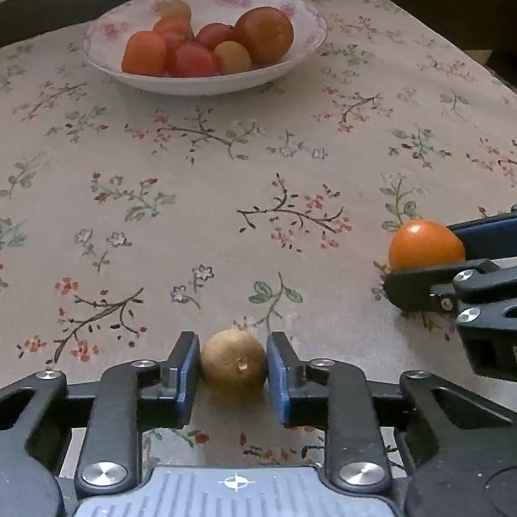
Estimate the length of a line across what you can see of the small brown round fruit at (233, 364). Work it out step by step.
Physical span ≈ 2.4 cm
Endpoints: (233, 327), (233, 396)
Apparent span = 396 - 327 = 69 px
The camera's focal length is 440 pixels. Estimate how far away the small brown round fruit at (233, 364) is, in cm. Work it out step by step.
Depth = focal length * physical span / apparent span = 440 * 2.4 / 69 = 15.3 cm
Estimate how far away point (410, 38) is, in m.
0.35
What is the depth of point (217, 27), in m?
0.29
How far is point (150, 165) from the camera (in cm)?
24.6
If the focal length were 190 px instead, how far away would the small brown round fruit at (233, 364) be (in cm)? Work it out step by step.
Depth = focal length * physical span / apparent span = 190 * 2.4 / 69 = 6.6 cm
